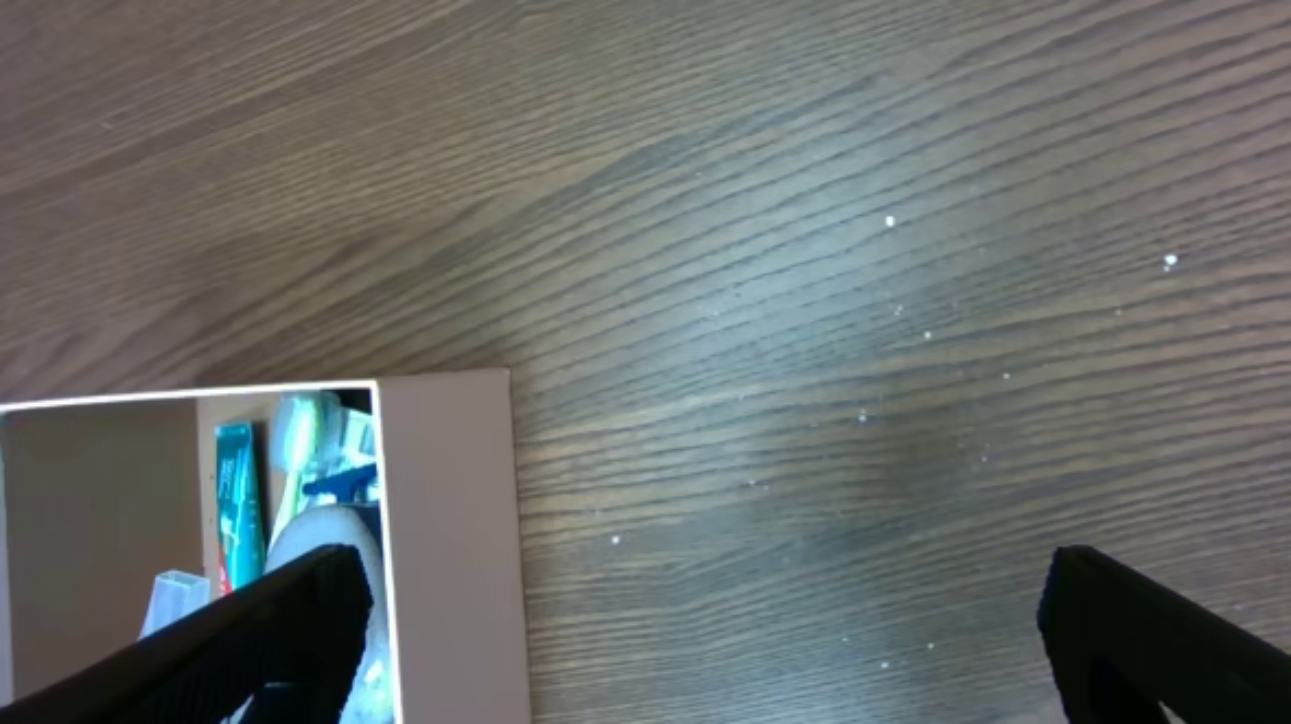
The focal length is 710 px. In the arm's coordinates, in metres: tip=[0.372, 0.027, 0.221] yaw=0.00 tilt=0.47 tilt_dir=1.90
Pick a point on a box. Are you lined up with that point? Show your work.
Box: pixel (110, 523)
Spot straight below the gripper: (779, 414)
Error right in the picture ≈ -0.322 m
Error up in the picture ≈ -0.059 m
Picture right, in the arm's axes = (cos(yaw), sin(yaw)) = (cos(0.00), sin(0.00)) = (1.000, 0.000)
Picture up, in the arm's axes = (-sin(yaw), cos(yaw)) = (0.000, 1.000)
Move = error right × picture right + error up × picture up = -0.322 × (1.000, 0.000) + (-0.059) × (0.000, 1.000) = (-0.322, -0.059) m
Target = tip + move = (0.372, 0.027) + (-0.322, -0.059) = (0.050, -0.032) m
Length of the move = √((-0.322)² + (-0.059)²) = 0.327 m
Lined up (within 0.02 m)? 0.327 ≥ 0.02, so no
